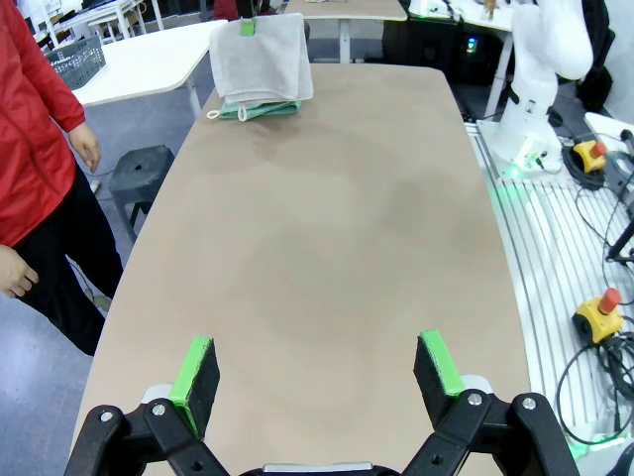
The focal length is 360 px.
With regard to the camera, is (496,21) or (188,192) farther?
(496,21)

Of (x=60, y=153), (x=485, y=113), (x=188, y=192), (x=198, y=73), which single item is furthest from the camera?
(x=198, y=73)

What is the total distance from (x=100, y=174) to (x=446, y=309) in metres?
2.359

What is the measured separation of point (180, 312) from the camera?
0.477m

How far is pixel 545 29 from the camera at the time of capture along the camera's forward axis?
514 millimetres

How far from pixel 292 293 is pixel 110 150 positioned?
2383mm

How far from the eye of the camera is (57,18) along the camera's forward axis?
7.855 ft

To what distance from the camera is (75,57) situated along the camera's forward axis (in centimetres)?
95.1

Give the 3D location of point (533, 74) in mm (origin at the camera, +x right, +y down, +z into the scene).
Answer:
(491, -383, 643)

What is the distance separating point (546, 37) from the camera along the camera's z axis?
52.2 cm

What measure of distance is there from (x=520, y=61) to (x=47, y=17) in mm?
3598

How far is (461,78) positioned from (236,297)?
2.724 metres

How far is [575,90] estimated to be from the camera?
255.1 cm

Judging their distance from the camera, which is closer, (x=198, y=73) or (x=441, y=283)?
(x=441, y=283)

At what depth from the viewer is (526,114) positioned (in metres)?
0.715

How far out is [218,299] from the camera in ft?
1.600

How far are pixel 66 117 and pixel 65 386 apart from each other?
1210mm

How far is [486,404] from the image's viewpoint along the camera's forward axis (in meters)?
0.087

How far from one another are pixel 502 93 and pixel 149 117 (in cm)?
272.8

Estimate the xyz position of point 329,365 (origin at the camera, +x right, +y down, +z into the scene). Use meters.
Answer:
(0.016, 0.149, 0.426)

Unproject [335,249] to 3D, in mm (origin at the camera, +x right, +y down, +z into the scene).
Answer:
(28, 7, 530)

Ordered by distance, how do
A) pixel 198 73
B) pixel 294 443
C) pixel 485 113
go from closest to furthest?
pixel 294 443, pixel 485 113, pixel 198 73
